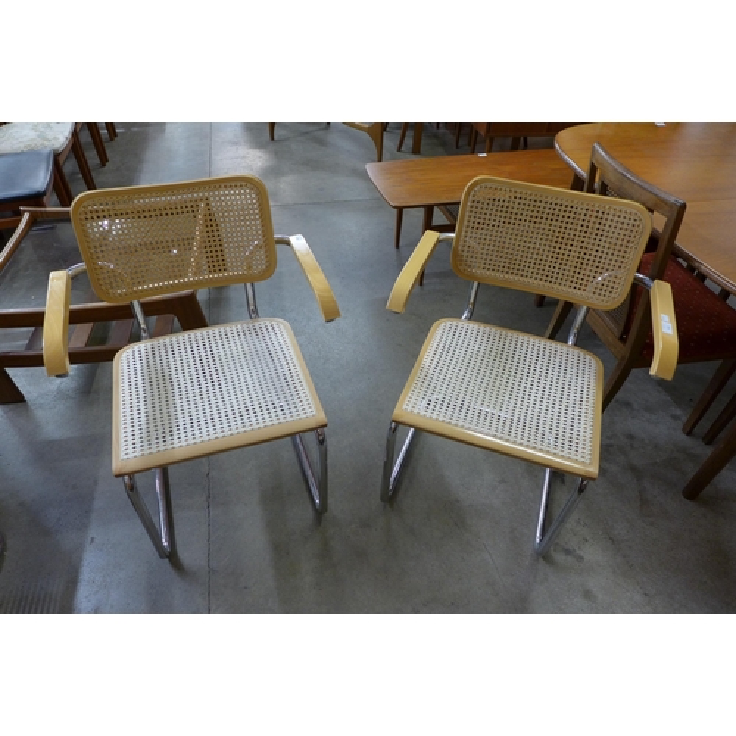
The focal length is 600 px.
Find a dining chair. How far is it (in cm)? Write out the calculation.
Position in the image: (514, 362)
Endpoints: (535, 548), (573, 192)
Size in pixels = √((573 − 535)² + (548 − 192)²) = 358 px
Real size ≈ 85.5 cm
Distance = focal length × real size / size in pixels = 600 × 85.5 / 358 = 143.3 cm
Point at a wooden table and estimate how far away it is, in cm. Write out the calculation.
Position in the image: (457, 177)
Endpoints: (379, 190), (564, 162)
Size in pixels = √((564 − 379)² + (190 − 162)²) = 187 px
Real size ≈ 76.1 cm
Distance = focal length × real size / size in pixels = 600 × 76.1 / 187 = 244.2 cm
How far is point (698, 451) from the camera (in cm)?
184.3
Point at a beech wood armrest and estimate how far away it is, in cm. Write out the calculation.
Position in the image: (58, 321)
Endpoints: (53, 374), (62, 271)
Size in pixels = √((62 − 53)² + (374 − 271)²) = 103 px
Real size ≈ 21.8 cm
Distance = focal length × real size / size in pixels = 600 × 21.8 / 103 = 127.0 cm
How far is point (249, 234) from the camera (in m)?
1.447
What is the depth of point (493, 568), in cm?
157.2
